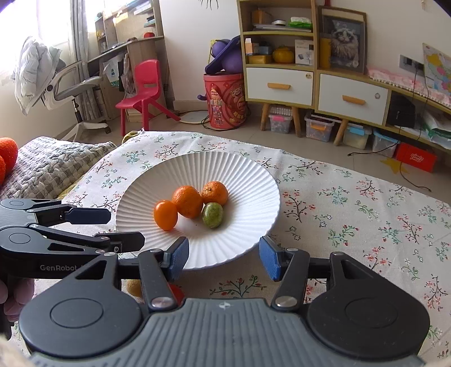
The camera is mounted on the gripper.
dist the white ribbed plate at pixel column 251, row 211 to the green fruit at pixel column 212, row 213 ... 5 cm
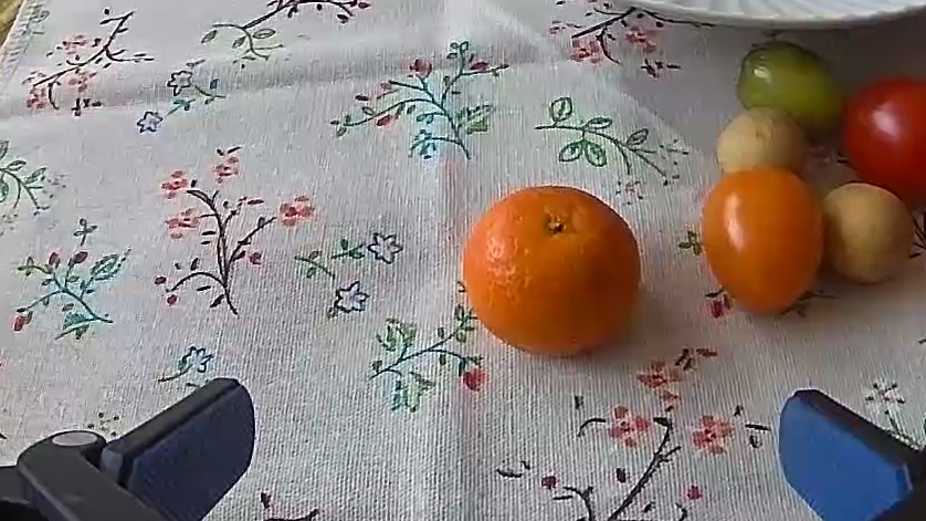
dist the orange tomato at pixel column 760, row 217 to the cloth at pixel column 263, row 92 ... 17 cm
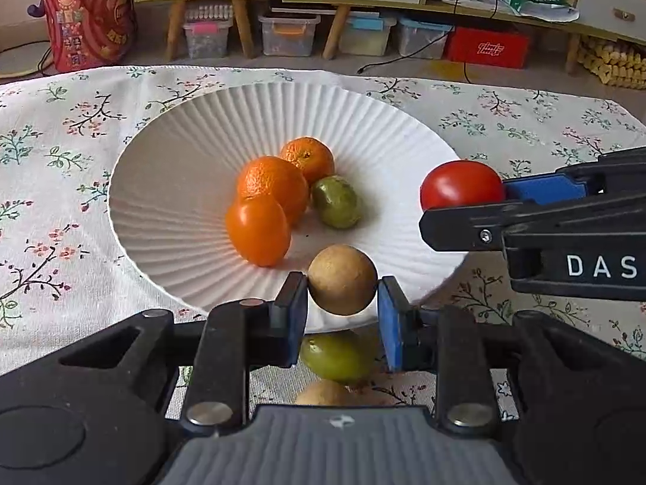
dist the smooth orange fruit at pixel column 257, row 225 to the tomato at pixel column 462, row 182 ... 10 cm
